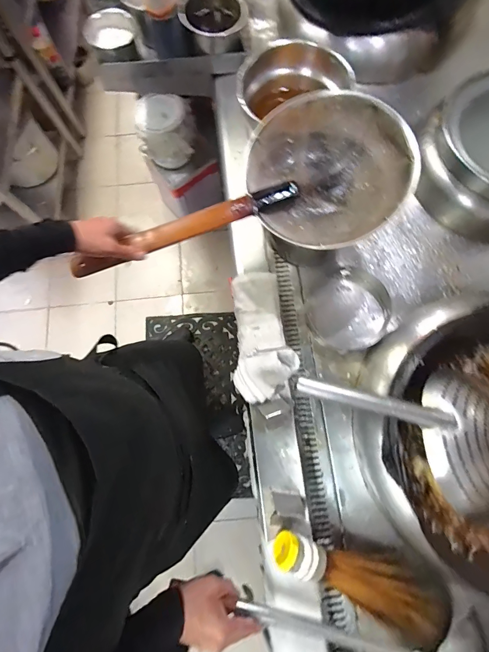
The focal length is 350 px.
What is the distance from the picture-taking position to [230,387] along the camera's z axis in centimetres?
148.3

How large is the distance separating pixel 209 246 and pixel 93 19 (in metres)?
0.93

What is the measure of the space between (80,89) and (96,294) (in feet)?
3.41

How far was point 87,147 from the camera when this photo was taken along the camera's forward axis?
173.4 cm

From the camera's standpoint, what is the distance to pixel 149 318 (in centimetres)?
153.7

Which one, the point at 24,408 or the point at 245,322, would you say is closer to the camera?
the point at 24,408

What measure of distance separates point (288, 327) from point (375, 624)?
0.54 m

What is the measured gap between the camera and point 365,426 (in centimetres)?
74.8

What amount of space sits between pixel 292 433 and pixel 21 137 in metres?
1.53

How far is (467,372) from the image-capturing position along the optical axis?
2.037 ft

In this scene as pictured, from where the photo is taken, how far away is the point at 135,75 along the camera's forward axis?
811 millimetres

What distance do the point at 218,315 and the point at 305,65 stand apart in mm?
1015

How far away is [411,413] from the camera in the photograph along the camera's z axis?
0.56 metres

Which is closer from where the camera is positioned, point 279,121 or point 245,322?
point 279,121

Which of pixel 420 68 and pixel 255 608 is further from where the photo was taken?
pixel 420 68

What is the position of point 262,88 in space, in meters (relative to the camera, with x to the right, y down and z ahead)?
(0.041, -0.554, 0.737)

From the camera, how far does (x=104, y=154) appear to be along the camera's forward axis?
1.68 meters

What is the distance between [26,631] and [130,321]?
4.572 ft

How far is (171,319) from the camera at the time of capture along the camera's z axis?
1.53m

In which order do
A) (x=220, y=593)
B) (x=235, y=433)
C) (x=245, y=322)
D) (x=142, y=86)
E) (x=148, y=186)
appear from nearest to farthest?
1. (x=220, y=593)
2. (x=245, y=322)
3. (x=142, y=86)
4. (x=235, y=433)
5. (x=148, y=186)

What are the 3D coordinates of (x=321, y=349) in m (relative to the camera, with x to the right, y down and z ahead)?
(0.172, 0.044, 0.793)

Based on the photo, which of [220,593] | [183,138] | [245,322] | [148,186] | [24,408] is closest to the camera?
[24,408]

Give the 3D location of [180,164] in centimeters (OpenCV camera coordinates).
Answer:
(-25.0, -63.3, 125.9)
